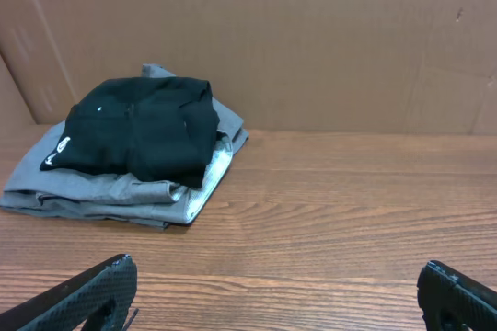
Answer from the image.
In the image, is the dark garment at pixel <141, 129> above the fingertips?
Yes
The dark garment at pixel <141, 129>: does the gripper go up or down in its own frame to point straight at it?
Down
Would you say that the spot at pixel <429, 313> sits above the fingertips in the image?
No
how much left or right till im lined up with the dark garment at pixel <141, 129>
Left: 17.5 cm
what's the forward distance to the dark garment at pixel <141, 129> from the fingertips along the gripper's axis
28.7 cm
